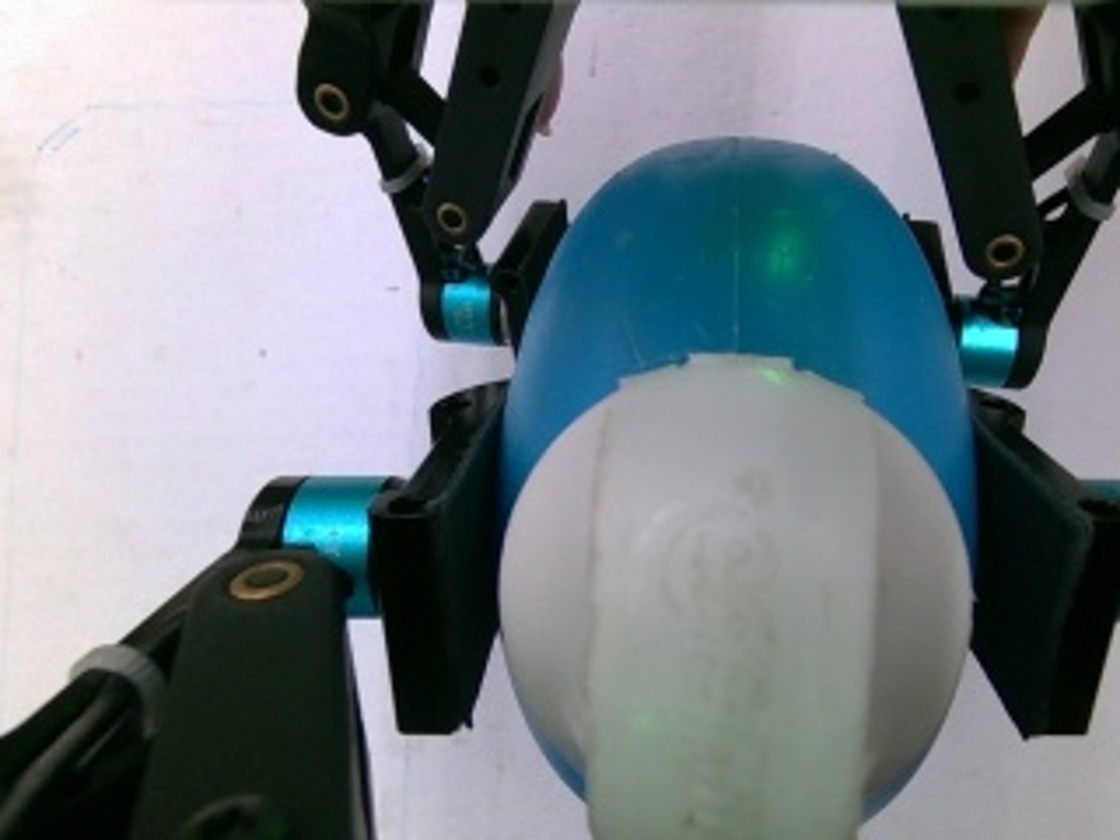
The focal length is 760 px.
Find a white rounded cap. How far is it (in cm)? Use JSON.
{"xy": [736, 568], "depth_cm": 5.6}
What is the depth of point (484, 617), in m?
0.090
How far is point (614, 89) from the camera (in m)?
0.289
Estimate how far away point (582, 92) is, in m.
0.291
